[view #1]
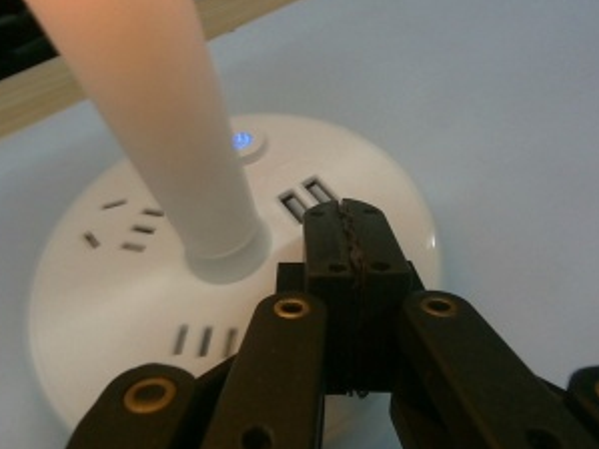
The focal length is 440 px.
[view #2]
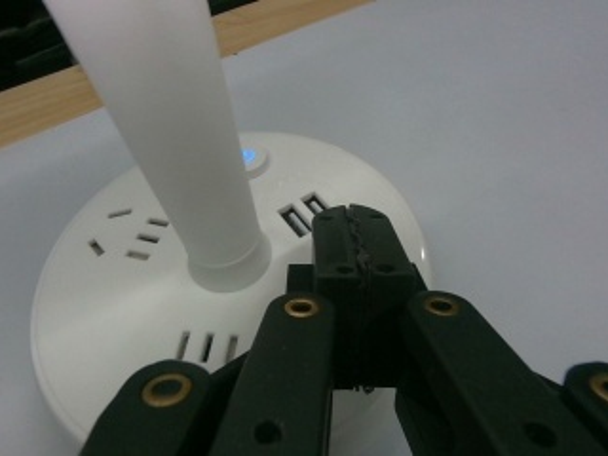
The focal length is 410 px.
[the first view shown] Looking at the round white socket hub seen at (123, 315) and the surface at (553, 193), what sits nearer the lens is the round white socket hub seen at (123, 315).
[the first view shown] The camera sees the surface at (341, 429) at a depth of 8 centimeters.
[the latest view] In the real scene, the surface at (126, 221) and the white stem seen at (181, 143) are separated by 7 centimeters, point to point.
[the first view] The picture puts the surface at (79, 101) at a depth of 25 centimeters.
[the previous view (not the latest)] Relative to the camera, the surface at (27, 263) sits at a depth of 17 centimeters.
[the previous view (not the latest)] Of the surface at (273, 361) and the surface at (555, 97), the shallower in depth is the surface at (273, 361).
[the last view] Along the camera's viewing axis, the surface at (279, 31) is 28 centimeters out.
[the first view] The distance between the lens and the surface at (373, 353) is 8 centimeters.
